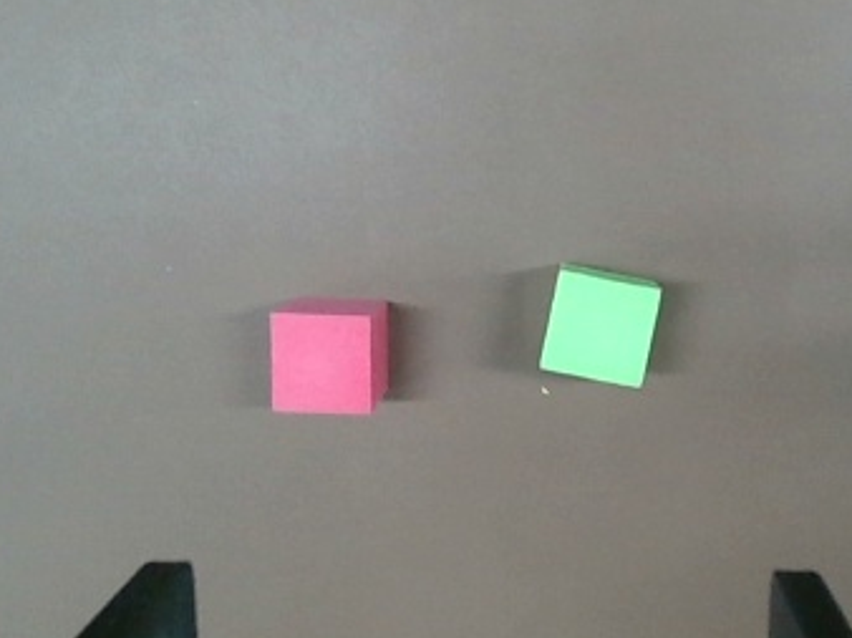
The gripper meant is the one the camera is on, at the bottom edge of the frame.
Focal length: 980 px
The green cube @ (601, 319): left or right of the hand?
Going by the photo, right.
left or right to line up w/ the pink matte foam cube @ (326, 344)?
Easy: left.
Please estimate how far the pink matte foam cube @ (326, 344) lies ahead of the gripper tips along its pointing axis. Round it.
It's 40cm.
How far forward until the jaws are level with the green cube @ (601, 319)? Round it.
Roughly 40cm.
